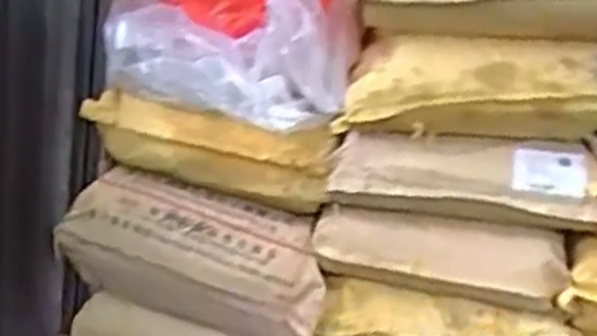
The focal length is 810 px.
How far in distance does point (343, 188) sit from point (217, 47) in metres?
0.30

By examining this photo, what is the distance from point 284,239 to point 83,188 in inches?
14.44

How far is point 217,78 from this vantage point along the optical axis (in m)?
1.34

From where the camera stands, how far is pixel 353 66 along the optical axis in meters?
1.31

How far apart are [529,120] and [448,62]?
0.15 meters

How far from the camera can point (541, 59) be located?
1190 millimetres

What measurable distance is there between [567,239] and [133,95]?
739mm

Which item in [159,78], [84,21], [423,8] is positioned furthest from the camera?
[84,21]

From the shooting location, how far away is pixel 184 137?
1.33m

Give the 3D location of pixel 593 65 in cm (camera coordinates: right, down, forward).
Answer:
(41.9, -14.7, 118.7)

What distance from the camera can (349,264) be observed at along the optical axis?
4.376 feet

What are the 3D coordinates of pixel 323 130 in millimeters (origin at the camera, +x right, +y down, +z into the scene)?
(38, -57, 1262)

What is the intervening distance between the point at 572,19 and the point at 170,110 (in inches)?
25.22

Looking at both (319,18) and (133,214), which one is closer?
(319,18)

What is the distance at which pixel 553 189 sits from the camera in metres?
1.21

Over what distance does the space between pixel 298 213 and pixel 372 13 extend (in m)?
0.35

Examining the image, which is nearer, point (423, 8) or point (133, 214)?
point (423, 8)

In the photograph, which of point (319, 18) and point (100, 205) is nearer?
point (319, 18)

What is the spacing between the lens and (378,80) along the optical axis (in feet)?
3.98

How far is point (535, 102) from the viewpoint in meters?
1.18

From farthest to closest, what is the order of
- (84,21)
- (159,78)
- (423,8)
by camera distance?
(84,21) → (159,78) → (423,8)

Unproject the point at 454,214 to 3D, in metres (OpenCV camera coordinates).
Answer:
(0.243, 0.073, 1.280)

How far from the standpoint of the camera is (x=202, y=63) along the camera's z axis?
4.278ft
